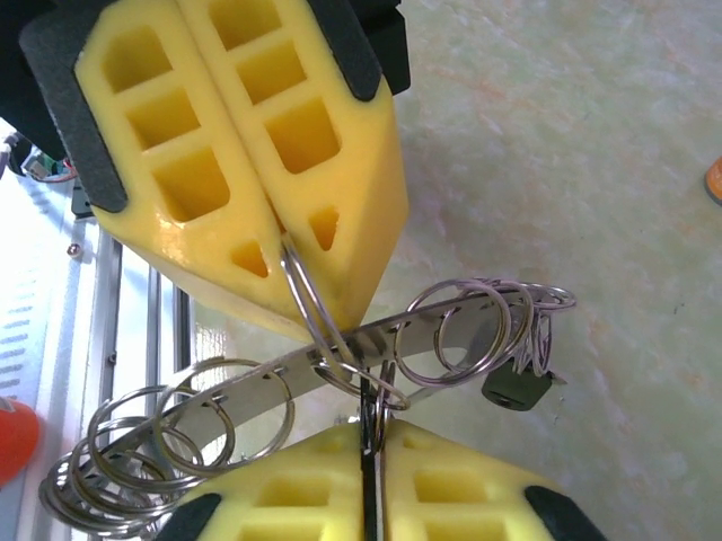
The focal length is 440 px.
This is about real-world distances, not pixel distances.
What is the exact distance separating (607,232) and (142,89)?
34.6 centimetres

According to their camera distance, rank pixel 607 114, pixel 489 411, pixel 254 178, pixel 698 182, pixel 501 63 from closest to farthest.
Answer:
pixel 254 178 → pixel 489 411 → pixel 698 182 → pixel 607 114 → pixel 501 63

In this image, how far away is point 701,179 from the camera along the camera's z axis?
35.9 centimetres

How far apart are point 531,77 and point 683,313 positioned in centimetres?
25.7

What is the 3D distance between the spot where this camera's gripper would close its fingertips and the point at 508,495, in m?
0.037

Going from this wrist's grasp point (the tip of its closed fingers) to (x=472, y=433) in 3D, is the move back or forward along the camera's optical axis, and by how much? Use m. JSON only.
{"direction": "forward", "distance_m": 0.174}

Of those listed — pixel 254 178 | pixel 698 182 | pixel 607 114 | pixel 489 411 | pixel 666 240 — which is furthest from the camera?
pixel 607 114

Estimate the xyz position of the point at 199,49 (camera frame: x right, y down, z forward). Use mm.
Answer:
(-27, -36, 71)

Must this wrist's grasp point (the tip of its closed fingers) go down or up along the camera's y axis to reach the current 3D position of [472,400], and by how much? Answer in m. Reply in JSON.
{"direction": "down", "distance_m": 0.045}

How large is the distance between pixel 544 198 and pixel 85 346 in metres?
0.359

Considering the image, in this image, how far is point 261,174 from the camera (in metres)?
0.068

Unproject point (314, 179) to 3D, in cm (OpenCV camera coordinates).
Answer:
(-0.8, -1.4, 6.8)

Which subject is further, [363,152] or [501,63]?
[501,63]

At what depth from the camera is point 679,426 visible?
0.266 m

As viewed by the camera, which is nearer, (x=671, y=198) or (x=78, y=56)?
(x=78, y=56)

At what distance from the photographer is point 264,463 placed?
0.238 feet

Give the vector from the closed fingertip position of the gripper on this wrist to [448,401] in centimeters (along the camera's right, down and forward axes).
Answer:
(5.1, 4.6, 18.4)

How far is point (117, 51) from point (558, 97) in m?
0.424

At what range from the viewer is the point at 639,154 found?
373 millimetres

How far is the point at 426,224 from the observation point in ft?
1.124

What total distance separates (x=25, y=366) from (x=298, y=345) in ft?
0.607

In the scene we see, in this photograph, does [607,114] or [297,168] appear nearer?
[297,168]

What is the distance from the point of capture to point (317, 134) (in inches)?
2.91

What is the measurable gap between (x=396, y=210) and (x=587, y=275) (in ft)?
0.931

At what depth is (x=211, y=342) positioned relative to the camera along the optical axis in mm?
299

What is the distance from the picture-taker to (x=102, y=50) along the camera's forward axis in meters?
0.071

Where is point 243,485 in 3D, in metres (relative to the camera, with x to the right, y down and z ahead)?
(-0.018, 0.032, 0.066)
